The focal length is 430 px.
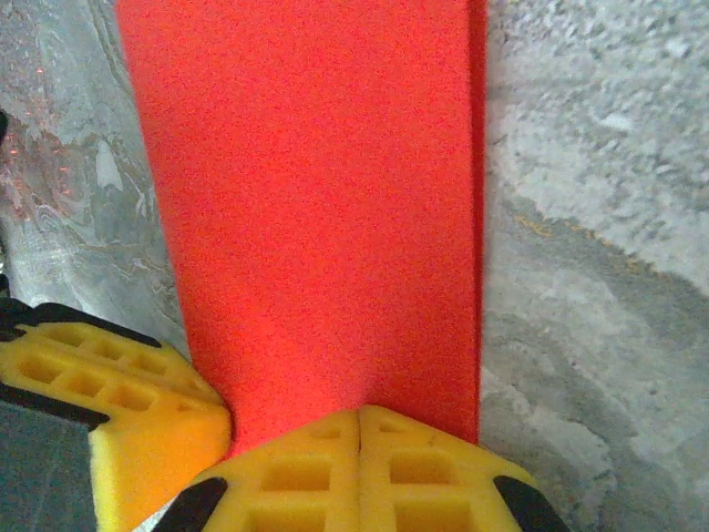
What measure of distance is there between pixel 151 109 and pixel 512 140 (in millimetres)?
108

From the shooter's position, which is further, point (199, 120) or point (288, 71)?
point (199, 120)

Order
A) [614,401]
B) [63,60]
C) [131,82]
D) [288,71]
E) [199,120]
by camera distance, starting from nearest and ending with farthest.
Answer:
[614,401], [288,71], [199,120], [131,82], [63,60]

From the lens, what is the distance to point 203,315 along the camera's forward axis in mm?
131

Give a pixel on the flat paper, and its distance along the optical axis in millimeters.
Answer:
(321,200), 89 millimeters

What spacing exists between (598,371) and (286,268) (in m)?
0.066

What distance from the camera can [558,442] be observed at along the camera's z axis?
2.67 inches

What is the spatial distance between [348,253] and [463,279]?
2.5 centimetres

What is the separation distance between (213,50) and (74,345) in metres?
0.096

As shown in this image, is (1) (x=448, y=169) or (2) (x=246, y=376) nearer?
(1) (x=448, y=169)

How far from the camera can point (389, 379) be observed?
87mm

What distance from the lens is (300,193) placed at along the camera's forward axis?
9.3 cm

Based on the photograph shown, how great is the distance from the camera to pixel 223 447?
0.130 metres

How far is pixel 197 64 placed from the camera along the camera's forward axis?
4.22 inches

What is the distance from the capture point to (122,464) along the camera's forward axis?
10.5 centimetres

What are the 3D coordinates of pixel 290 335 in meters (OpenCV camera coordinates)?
(-0.016, 0.017, 0.105)

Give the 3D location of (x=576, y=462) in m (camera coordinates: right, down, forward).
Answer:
(0.034, 0.031, 0.067)

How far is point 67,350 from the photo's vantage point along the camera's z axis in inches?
4.76
